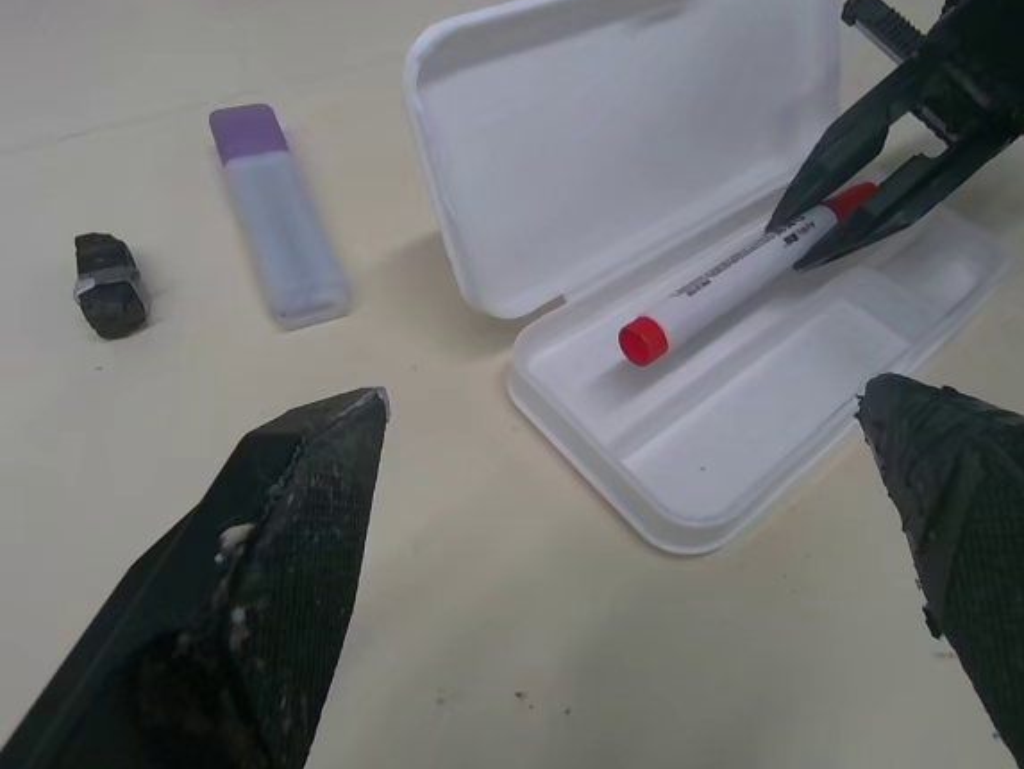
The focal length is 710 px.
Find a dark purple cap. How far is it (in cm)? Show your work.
Location: (243, 129)
Opposite edges: (216, 137), (277, 125)
Apparent span = √((277 - 216)² + (137 - 125)²) = 62 px
Physical span ≈ 2.3 cm
Depth = focal length · physical span / apparent span = 710 · 2.3 / 62 = 26.3 cm
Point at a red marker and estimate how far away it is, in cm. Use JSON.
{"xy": [705, 299], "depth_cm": 23.0}
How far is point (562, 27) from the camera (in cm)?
20.2
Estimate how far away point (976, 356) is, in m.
0.255
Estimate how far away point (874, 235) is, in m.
0.240
